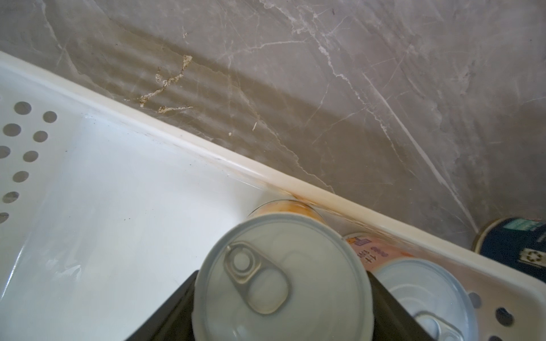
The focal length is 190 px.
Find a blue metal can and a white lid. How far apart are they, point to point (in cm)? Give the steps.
Blue metal can: at (501, 243), depth ≈ 16.9 cm
White lid: at (306, 294), depth ≈ 8.0 cm
Gap across the image ≈ 18.6 cm
Depth gap = 16.9 − 8.0 = 8.9 cm
Straight-line distance = √(gap across the image² + depth gap²) = √(18.6² + 8.9²) = 20.6 cm
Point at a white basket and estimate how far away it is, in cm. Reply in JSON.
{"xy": [131, 193], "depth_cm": 16.4}
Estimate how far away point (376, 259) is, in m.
0.118
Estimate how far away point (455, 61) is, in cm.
19.4
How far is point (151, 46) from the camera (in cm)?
17.5
